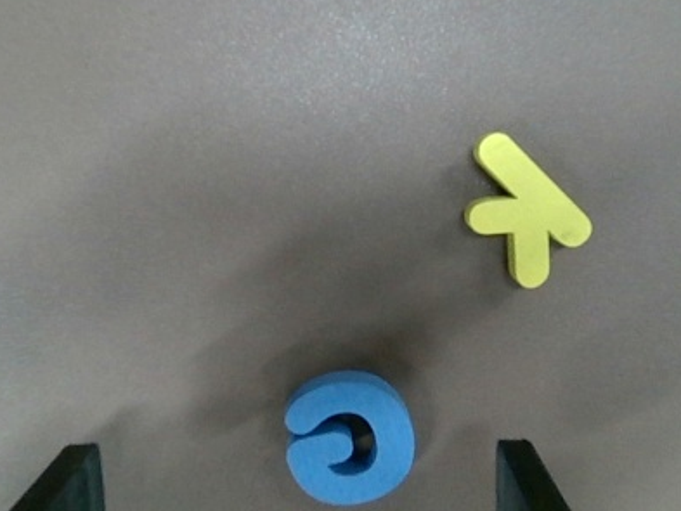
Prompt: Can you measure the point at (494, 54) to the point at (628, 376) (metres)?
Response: Approximately 0.085 m.

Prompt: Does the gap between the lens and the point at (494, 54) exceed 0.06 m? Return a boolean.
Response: True

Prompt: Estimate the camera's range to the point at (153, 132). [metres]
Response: That's 0.157 m.

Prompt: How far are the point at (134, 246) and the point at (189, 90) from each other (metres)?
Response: The distance is about 0.040 m.

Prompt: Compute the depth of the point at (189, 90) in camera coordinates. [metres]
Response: Around 0.155 m.

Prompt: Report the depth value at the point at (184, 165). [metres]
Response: The point at (184, 165) sits about 0.159 m away.

